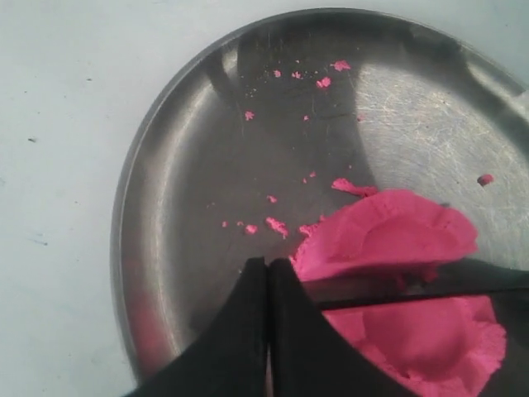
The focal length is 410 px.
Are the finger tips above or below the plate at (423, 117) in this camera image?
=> below
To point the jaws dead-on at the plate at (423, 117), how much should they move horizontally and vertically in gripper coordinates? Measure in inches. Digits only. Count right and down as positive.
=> (+3.6, -0.9)
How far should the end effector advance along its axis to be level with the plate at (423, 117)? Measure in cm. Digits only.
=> 13.4
